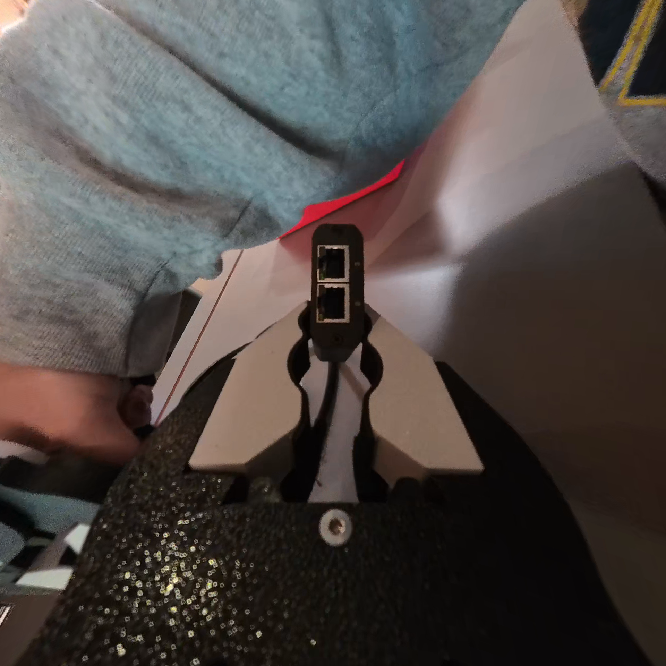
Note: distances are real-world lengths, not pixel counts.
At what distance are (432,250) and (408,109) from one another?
0.089 meters

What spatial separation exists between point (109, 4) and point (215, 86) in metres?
0.033

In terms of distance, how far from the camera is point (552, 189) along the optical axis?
153 millimetres

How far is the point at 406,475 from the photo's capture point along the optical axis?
2.61 inches

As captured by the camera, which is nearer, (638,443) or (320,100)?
(638,443)

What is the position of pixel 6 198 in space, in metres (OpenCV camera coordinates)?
(-0.110, -0.045, 0.094)

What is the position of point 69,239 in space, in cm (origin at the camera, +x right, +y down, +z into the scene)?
(-9.8, -3.5, 10.4)

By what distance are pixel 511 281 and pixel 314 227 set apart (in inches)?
11.73

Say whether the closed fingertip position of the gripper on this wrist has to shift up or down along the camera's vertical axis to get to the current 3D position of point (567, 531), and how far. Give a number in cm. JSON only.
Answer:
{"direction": "down", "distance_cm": 5.4}

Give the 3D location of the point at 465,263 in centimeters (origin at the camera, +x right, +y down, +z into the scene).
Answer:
(8.1, -4.2, 17.1)

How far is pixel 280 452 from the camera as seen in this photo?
0.068 metres

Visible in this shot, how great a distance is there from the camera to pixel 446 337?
15.6 cm

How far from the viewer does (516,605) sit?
4.1 centimetres

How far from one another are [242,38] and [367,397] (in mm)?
127

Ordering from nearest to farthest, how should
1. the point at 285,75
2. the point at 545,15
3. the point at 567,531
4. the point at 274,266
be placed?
the point at 567,531 < the point at 285,75 < the point at 545,15 < the point at 274,266

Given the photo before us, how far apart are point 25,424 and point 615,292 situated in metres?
0.243

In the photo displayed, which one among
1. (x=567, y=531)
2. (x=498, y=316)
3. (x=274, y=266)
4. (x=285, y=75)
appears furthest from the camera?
(x=274, y=266)

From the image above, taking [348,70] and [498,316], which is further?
[498,316]

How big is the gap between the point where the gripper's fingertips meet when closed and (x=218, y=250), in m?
0.062

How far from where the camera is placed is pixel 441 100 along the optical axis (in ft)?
0.436

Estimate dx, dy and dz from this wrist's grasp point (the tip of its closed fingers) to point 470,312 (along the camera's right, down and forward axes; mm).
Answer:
(74, 6, 2)

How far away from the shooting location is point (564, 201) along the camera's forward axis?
145mm

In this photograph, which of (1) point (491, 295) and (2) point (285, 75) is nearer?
(2) point (285, 75)

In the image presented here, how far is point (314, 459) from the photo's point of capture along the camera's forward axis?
0.594 ft

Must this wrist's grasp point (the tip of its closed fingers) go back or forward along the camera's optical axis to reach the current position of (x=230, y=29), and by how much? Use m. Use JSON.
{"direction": "back", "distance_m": 0.057}

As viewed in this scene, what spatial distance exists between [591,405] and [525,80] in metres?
0.255

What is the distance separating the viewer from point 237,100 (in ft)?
0.364
